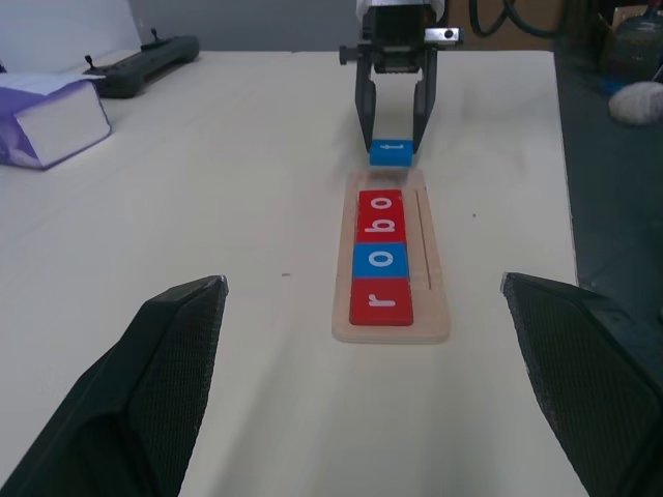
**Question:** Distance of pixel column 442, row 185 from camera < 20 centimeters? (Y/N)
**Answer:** N.

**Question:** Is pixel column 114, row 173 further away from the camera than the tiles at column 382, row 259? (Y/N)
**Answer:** Y.

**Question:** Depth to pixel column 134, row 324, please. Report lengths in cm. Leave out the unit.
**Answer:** 7.1

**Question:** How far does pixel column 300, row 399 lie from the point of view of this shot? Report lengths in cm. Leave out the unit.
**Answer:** 18.7

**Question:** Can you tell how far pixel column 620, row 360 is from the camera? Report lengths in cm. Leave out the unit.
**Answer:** 6.2

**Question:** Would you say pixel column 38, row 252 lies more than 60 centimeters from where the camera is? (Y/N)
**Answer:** N.

